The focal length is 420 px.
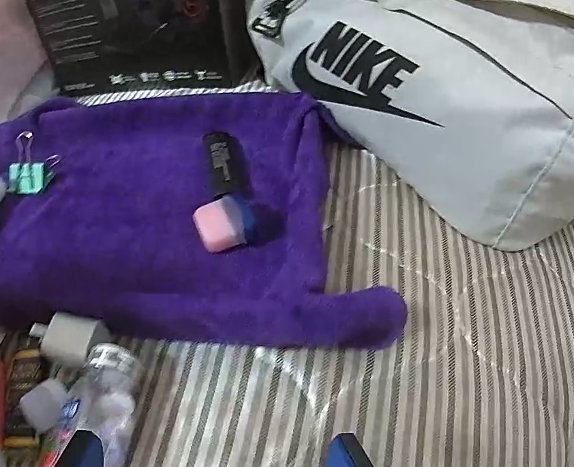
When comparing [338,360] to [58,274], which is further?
[58,274]

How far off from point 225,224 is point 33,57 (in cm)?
35.5

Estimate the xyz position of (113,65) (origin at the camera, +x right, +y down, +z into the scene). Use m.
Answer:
(-0.177, -0.194, 0.408)

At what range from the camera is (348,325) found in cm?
19.2

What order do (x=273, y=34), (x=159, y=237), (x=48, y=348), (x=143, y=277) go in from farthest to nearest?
(x=273, y=34)
(x=159, y=237)
(x=143, y=277)
(x=48, y=348)

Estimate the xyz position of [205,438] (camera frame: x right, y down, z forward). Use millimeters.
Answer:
(-38, 99, 184)

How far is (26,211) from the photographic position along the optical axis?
29.8cm

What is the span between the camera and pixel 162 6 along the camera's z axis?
1.166 feet

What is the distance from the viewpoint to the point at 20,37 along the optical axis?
367 mm

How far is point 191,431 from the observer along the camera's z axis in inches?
7.32

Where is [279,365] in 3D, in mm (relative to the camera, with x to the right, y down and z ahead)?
(-3, 69, 211)

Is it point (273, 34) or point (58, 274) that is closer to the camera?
point (58, 274)

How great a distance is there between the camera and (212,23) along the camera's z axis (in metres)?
0.37

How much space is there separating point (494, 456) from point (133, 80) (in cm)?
46.4

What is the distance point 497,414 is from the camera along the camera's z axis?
19.1 cm

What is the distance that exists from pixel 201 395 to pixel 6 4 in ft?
1.48

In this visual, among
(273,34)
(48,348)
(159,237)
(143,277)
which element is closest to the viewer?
(48,348)

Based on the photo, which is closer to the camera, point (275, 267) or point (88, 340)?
point (88, 340)

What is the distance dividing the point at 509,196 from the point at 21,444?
1.028 feet

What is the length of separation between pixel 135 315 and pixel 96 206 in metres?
0.13

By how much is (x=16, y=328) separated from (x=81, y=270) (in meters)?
0.06

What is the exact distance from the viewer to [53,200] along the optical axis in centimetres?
30.4

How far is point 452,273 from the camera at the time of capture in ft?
0.84
